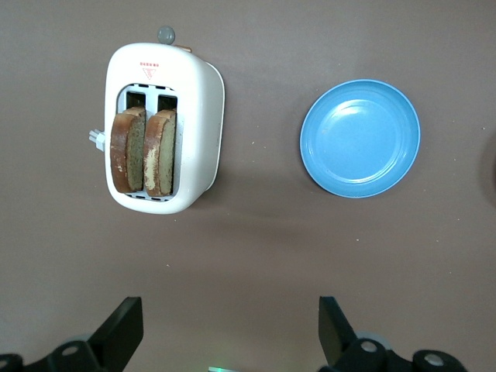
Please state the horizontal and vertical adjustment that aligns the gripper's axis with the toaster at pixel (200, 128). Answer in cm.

left: 6, up: 12

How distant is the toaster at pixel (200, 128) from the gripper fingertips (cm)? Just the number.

27

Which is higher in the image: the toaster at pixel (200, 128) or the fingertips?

the toaster at pixel (200, 128)

